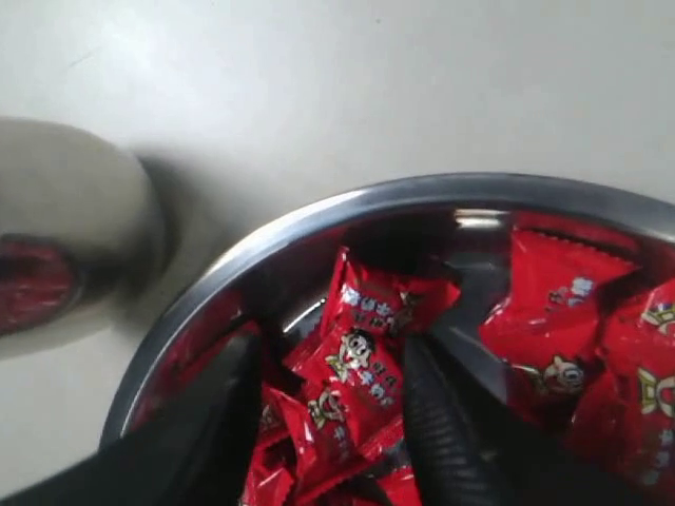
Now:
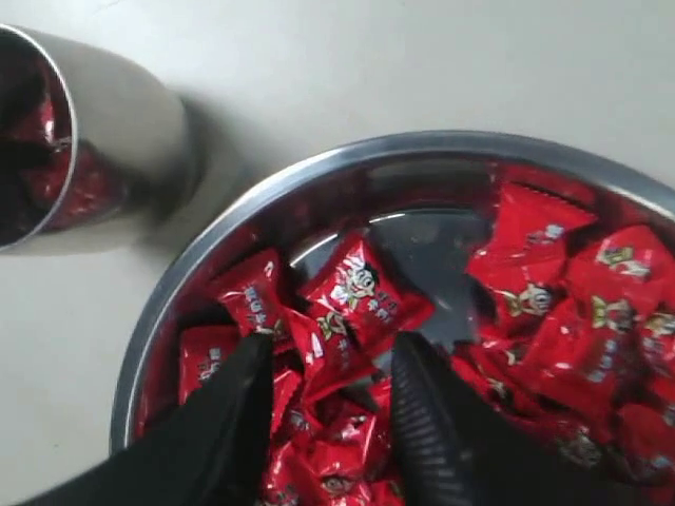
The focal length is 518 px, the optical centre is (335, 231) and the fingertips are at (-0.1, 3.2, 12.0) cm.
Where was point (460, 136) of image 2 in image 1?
[461, 180]
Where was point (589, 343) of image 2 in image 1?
[637, 434]
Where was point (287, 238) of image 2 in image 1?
[272, 307]
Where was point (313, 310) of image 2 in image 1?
[304, 391]
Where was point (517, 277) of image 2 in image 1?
[539, 348]
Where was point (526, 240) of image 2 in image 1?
[548, 300]
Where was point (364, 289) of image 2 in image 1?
[358, 359]
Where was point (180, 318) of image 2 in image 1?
[157, 406]
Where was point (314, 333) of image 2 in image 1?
[306, 421]
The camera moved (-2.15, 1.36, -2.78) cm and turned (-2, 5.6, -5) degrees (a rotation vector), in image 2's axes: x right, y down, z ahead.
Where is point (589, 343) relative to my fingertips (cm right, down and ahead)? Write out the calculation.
Same point in image 1: (637, 434)
Lens distortion: small
Corrected for the turn = (637, 434) rotated by (2, -5.6, 5) degrees = (553, 426)
Disparity in y = 426 − 343 = 83 px
Pixels from centre = 426 − 231 = 195 px
Depth = (focal length × move down − pixels from centre × move ahead) / disparity = (518 × 1.36 − 195 × (-2.78)) / 83 = (704.48 − (-542.1)) / 83 = 1246.58 / 83 = 15.0 cm
Right of the camera = (x − centre x) × depth / focal length = (589 − 335) × 15.0 / 518 = 7.4 cm
Down from the camera = (y − centre y) × depth / focal length = (343 − 231) × 15.0 / 518 = 3.2 cm
Offset = (right, down, depth) − fingertips = (7.4, 3.2, 15.0) − (-0.1, 3.2, 12.0) = (7.5, 0.0, 3.0) cm
Between the fingers? no
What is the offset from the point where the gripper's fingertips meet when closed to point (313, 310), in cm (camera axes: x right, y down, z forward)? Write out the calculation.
Same point in image 1: (304, 391)
Lens distortion: small
Corrected for the turn = (304, 391) rotated by (2, -5.6, 5) degrees = (240, 368)
Disparity in x = 240 − 313 = -73 px
Pixels from centre = 240 − 335 = -95 px
Depth = (focal length × move right − pixels from centre × move ahead) / disparity = (518 × (-2.15) − (-95) × (-2.78)) / (-73) = (-1113.7 − 264.1) / (-73) = -1377.8 / (-73) = 18.9 cm
Right of the camera = (x − centre x) × depth / focal length = (313 − 335) × 18.9 / 518 = -0.8 cm
Down from the camera = (y − centre y) × depth / focal length = (310 − 231) × 18.9 / 518 = 2.9 cm
Offset = (right, down, depth) − fingertips = (-0.8, 2.9, 18.9) − (-0.1, 3.2, 12.0) = (-0.7, -0.3, 6.9) cm
Between the fingers? no
